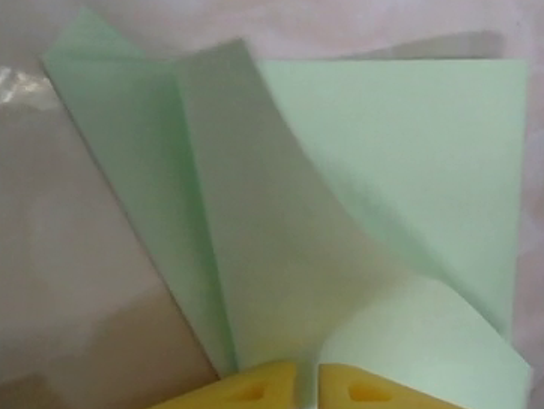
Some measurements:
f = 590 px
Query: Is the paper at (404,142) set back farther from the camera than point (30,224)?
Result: Yes.
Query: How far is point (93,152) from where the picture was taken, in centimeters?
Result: 7.3 centimeters.
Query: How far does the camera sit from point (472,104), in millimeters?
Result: 110 millimeters.
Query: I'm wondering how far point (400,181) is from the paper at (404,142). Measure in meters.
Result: 0.007 meters.
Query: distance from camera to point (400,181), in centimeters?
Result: 10.3 centimeters.
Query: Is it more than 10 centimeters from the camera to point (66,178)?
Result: No.
